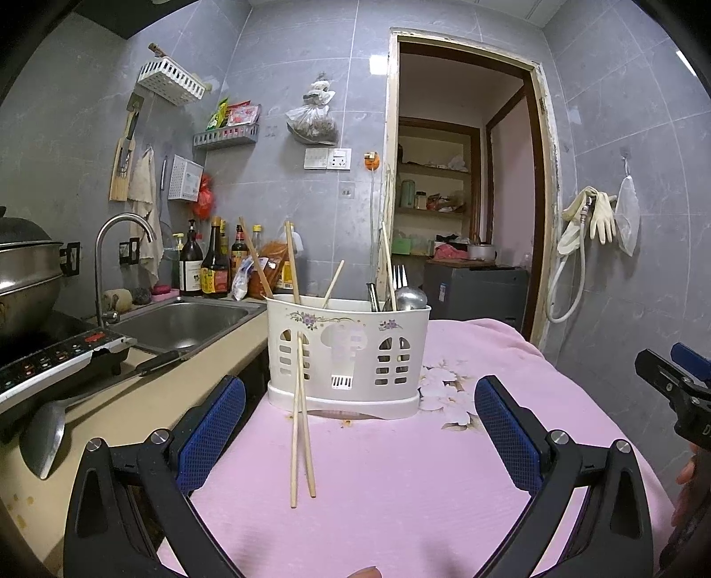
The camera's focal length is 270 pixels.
1. Which is closer to the camera if you compare pixel (541, 174) and pixel (449, 347)?
pixel (449, 347)
2. Depth of pixel (419, 483) from the viewer, in centimetres? Roughly is fine. Digits only.
19
3. How much further away from here is pixel (383, 368) than pixel (247, 488), in centimetres? Roughly is fine. Digits only.
11
4. Depth of pixel (220, 92) from the viewer, in centimetres? Roughly is fine. Digits only.
85
5. More than 150 centimetres between the camera and pixel (226, 86)? Yes or no?
No
